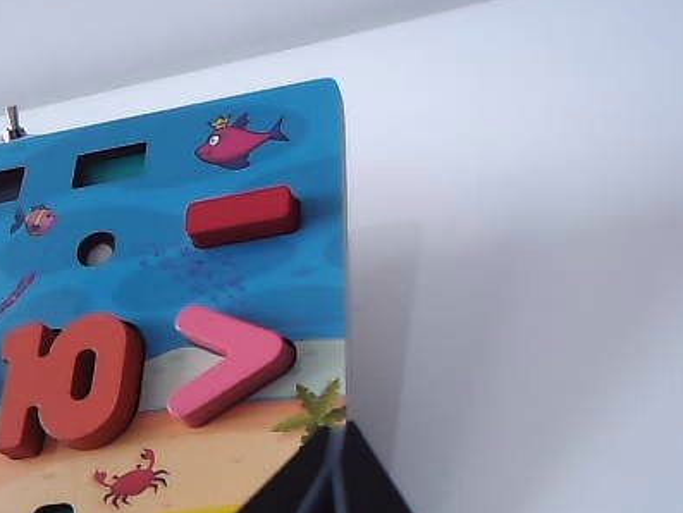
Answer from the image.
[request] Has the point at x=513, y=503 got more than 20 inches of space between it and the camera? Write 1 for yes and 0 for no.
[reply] 0
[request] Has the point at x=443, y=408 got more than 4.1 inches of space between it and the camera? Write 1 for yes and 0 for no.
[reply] 1
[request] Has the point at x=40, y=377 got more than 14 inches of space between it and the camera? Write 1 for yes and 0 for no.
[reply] 0
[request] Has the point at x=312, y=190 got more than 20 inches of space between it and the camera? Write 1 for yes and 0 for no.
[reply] 0
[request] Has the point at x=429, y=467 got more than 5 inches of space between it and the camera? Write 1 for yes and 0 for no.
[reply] 1
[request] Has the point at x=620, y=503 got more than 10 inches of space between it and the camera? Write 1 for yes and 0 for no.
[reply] 0
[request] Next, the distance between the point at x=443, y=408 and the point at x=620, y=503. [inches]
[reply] 2.3 inches
